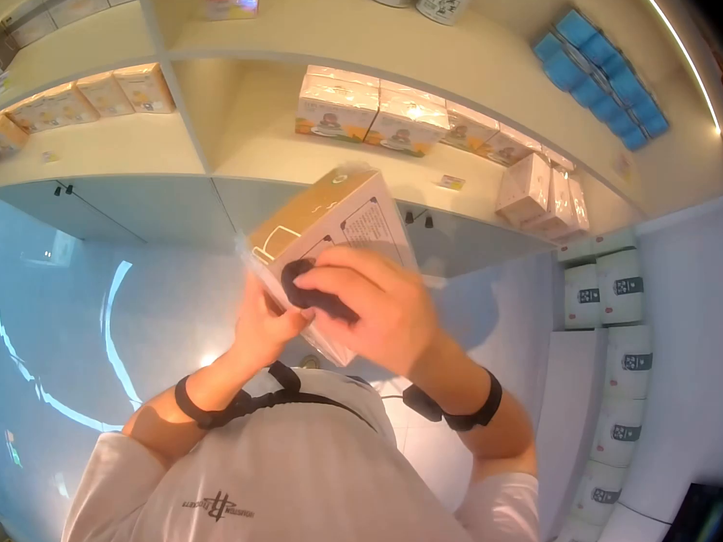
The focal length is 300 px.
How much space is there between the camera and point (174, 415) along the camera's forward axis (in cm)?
28.1

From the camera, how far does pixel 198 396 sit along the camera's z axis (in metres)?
0.289

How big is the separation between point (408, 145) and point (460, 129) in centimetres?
16.2

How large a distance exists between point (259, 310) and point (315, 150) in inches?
20.60

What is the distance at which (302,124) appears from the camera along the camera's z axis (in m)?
0.630

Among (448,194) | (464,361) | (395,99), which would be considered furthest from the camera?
(448,194)

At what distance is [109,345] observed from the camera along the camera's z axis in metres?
1.541

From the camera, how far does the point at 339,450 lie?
305 mm

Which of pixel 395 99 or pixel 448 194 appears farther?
pixel 448 194

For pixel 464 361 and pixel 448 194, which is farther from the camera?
pixel 448 194

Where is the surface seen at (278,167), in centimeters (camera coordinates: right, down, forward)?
(-19.6, -25.3, 67.4)

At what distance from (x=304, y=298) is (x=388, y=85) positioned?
58.1cm

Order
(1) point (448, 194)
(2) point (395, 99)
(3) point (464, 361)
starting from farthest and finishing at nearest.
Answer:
1. (1) point (448, 194)
2. (2) point (395, 99)
3. (3) point (464, 361)

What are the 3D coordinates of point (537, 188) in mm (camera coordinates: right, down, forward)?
(461, -219, 661)

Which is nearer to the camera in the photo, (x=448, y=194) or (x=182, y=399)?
(x=182, y=399)

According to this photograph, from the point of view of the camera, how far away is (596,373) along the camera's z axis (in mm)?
1302

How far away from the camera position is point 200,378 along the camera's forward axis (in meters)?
0.299

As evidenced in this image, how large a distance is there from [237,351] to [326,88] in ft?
1.779

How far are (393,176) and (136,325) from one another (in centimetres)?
164.9

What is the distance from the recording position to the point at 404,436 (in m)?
1.500

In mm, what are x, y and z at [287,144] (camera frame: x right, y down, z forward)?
(-176, -315, 674)

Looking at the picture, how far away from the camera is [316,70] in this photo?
1.798ft

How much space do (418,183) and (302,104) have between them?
1.121 ft
